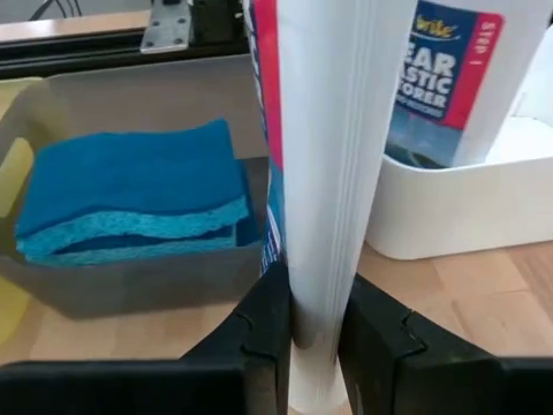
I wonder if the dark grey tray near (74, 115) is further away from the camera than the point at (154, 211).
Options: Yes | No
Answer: Yes
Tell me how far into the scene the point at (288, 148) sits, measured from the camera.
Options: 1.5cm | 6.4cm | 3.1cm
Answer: 6.4cm
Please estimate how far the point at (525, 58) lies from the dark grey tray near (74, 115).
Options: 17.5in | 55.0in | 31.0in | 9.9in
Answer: 9.9in
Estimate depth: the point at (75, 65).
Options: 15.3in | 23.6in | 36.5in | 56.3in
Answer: 15.3in
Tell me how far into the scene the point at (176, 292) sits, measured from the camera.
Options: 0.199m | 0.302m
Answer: 0.199m
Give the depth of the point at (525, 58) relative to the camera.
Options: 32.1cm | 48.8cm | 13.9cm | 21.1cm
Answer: 13.9cm
